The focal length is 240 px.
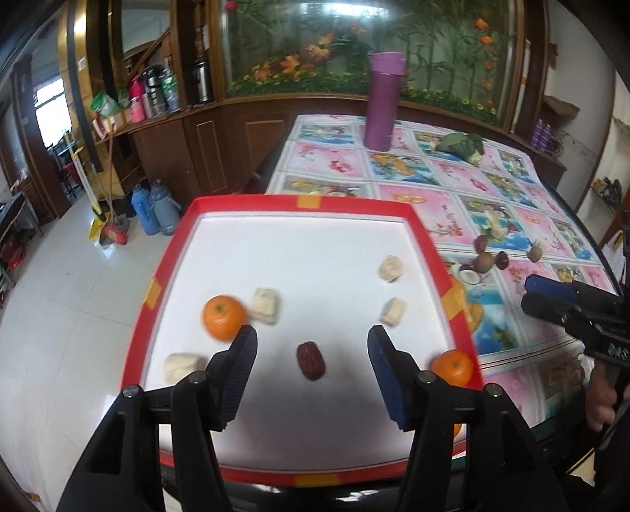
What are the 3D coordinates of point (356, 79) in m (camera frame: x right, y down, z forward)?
(0.247, -1.048, 1.049)

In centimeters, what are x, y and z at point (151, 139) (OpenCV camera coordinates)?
(-97.5, -77.0, 108.1)

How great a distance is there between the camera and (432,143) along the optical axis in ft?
1.674

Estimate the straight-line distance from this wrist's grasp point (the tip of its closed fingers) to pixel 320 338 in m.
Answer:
0.056

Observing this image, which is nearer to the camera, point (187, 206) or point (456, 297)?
point (456, 297)

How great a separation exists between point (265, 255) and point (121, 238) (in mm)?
1778

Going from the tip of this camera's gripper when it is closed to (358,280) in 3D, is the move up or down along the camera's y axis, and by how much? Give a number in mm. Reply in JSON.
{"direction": "up", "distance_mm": 22}

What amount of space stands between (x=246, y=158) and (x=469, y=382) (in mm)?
1537

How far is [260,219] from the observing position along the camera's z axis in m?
0.272

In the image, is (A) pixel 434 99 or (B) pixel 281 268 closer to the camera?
(B) pixel 281 268

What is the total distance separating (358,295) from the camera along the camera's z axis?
21.1cm

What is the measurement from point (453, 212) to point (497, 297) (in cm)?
15.5

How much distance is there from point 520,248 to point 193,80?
5.508ft

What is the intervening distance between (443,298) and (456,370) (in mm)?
78

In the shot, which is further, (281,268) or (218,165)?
(218,165)

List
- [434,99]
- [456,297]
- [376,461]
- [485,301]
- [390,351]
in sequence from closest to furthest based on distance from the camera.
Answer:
1. [390,351]
2. [376,461]
3. [456,297]
4. [485,301]
5. [434,99]

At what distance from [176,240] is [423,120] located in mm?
1408

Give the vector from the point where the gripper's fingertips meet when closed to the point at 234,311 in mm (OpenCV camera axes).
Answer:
(-54, -4, 31)

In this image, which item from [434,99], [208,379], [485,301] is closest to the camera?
[208,379]

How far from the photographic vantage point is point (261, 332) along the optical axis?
18.2cm

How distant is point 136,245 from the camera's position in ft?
4.530

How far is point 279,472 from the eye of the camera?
11.4 centimetres

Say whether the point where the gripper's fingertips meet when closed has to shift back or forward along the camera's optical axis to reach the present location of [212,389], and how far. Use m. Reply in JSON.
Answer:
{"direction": "back", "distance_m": 0.061}

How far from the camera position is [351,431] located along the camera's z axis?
136mm

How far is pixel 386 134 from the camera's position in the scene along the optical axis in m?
0.434

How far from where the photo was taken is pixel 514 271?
9.45 inches

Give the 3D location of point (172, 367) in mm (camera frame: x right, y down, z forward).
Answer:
(-95, 68, 134)
